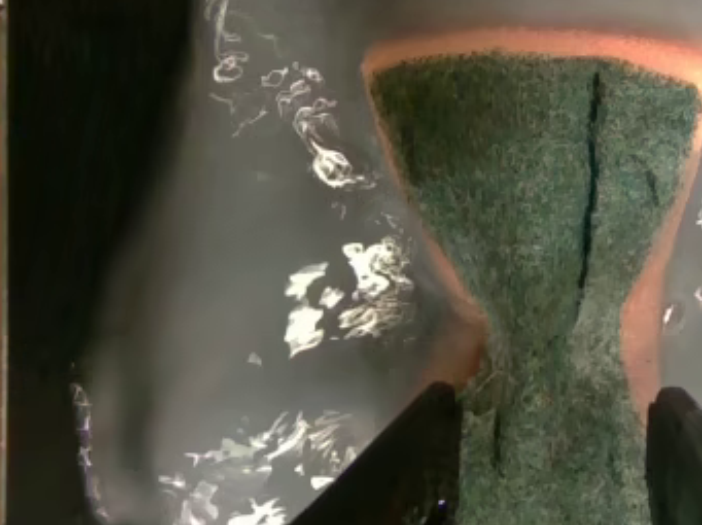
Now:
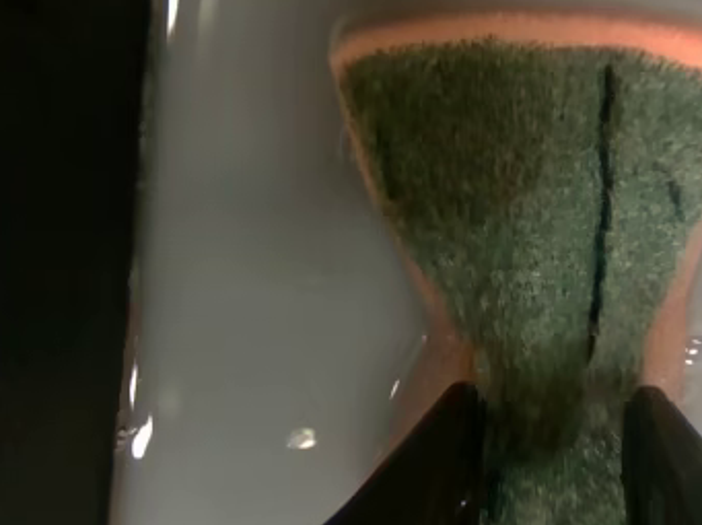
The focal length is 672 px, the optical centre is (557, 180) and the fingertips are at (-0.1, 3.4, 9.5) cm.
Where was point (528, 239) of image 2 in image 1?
[529, 218]
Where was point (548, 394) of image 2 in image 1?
[546, 348]
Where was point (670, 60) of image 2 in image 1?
[648, 70]
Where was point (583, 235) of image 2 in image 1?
[575, 215]
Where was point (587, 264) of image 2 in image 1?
[578, 240]
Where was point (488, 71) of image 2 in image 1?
[496, 78]
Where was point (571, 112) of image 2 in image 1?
[565, 112]
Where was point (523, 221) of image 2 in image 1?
[526, 203]
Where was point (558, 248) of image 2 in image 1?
[555, 225]
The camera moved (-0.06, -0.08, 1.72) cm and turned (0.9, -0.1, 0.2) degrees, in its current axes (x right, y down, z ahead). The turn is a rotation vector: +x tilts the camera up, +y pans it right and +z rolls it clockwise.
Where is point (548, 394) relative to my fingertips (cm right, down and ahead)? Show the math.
In image 1: (546, 348)
Lens distortion: small
With the camera's turn undone = (546, 348) rotated by (-0.9, 0.1, -0.2) degrees = (548, 359)
Disparity in y = 359 - 394 = -35 px
Pixels from centre = 359 - 180 = 179 px
Depth = (focal length * move down - pixels from centre * move ahead) / disparity = (672 * (-0.08) - 179 * 1.72) / (-35) = (-53.76 - 307.88) / (-35) = -361.64 / (-35) = 10.3 cm
Right of the camera = (x - centre x) * depth / focal length = (548 - 557) * 10.3 / 672 = -0.1 cm
Down from the camera = (y - centre y) * depth / focal length = (394 - 180) * 10.3 / 672 = 3.3 cm
Offset = (right, down, depth) - fingertips = (-0.1, 3.3, 10.3) - (-0.1, 3.4, 9.5) = (0.0, -0.1, 0.8) cm
Is that point where the fingertips would close? maybe
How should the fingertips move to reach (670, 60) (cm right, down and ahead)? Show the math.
In image 1: (648, 70)
Lens distortion: small
With the camera's turn undone = (648, 70) rotated by (-0.9, 0.1, -0.2) degrees = (649, 80)
Disparity in x = 649 - 670 = -21 px
Pixels from centre = 649 - 557 = 92 px
Depth = (focal length * move right - pixels from centre * move ahead) / disparity = (672 * (-0.06) - 92 * 1.72) / (-21) = (-40.32 - 158.24) / (-21) = -198.56 / (-21) = 9.5 cm
Right of the camera = (x - centre x) * depth / focal length = (670 - 557) * 9.5 / 672 = 1.6 cm
Down from the camera = (y - centre y) * depth / focal length = (60 - 180) * 9.5 / 672 = -1.7 cm
Offset = (right, down, depth) - fingertips = (1.6, -1.7, 9.5) - (-0.1, 3.4, 9.5) = (1.7, -5.1, 0.0) cm
Is that point where the fingertips would close? no
